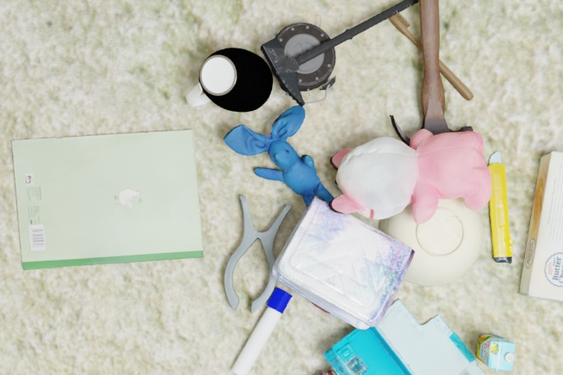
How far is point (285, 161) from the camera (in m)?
1.055
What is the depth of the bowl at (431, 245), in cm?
110.6
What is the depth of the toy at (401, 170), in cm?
105.6
